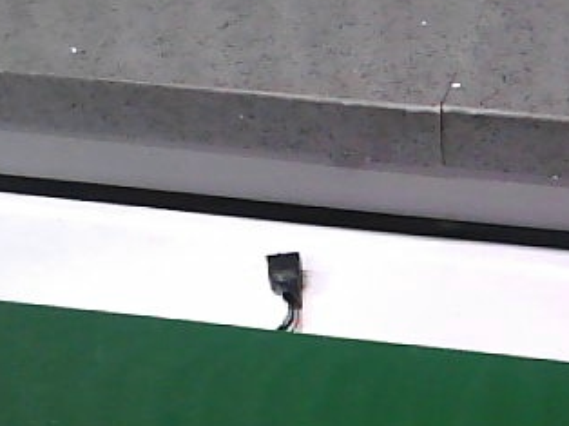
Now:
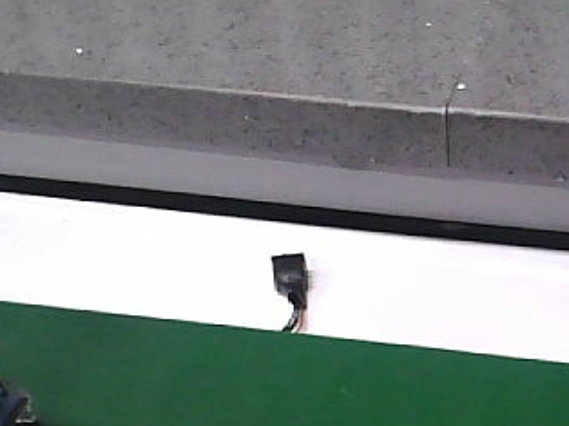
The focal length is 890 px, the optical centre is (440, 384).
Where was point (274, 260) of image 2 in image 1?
[269, 259]
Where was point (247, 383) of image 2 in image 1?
[243, 382]
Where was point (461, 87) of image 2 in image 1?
[455, 86]
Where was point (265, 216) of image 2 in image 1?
[263, 216]
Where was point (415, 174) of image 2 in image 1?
[411, 173]
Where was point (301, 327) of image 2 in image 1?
[296, 326]
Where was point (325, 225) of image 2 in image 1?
[323, 225]
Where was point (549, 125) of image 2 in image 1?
[545, 124]
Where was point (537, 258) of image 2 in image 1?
[533, 256]
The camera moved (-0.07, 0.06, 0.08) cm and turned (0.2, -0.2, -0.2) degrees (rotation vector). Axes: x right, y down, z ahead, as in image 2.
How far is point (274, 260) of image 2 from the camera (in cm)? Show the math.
Match in image 1: (269, 259)
Lens distortion: small
Without the rotation = (269, 259) rotated by (-0.2, 0.2, 0.2) degrees = (273, 262)
Shift in y = 262 − 260 = 2 px, too small to triangulate
Depth by eye ≈ 54.5 cm
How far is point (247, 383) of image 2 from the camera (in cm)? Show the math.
Match in image 1: (243, 382)
Lens distortion: small
Without the rotation = (243, 382) rotated by (-0.2, 0.2, 0.2) degrees = (246, 384)
Shift in x = 246 − 247 = -1 px, too small to triangulate
Depth by eye ≈ 39.3 cm
